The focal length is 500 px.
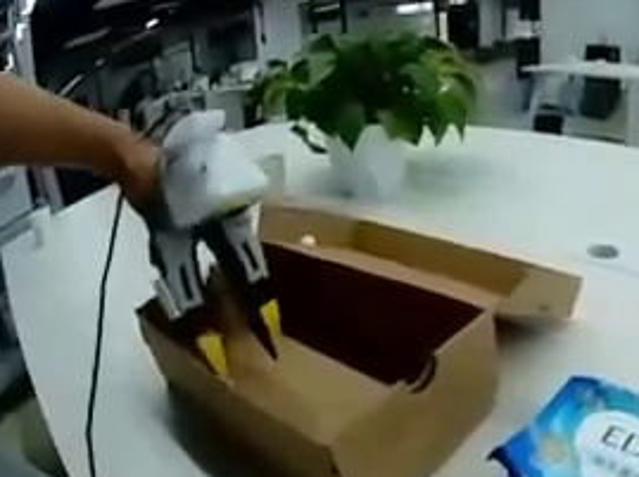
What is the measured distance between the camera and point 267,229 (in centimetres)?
54.3

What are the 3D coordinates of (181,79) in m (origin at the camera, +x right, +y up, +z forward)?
(-1.871, 2.033, 6.097)

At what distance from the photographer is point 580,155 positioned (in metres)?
0.963

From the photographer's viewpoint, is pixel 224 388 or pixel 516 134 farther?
pixel 516 134

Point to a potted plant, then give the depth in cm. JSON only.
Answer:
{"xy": [367, 98], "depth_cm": 77.9}

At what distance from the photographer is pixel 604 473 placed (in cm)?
22.7

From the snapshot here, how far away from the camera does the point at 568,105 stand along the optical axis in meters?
4.232

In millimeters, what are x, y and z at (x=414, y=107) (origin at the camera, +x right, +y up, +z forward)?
(142, 214, 793)

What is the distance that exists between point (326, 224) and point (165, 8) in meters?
6.365

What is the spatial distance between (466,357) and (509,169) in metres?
0.692

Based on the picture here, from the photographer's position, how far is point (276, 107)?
836 mm

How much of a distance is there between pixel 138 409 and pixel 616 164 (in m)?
0.919

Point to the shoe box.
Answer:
(343,418)

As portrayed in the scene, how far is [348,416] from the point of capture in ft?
1.236

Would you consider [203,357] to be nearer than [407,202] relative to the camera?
Yes

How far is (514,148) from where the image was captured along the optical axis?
1072 mm

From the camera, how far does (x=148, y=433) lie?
0.423 meters

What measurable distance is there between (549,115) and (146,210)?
440.5 centimetres
